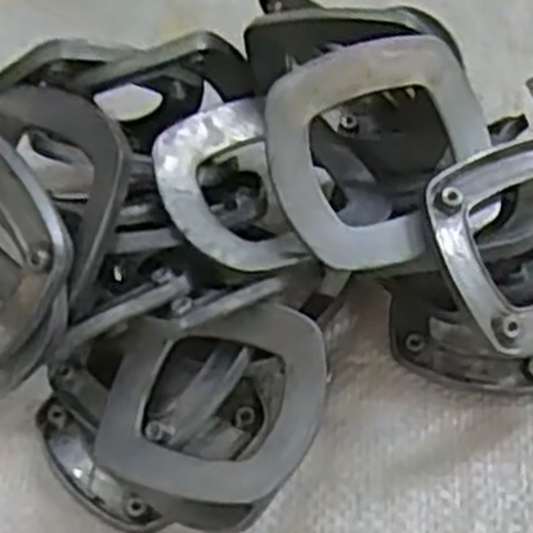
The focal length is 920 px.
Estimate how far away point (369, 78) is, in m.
0.246
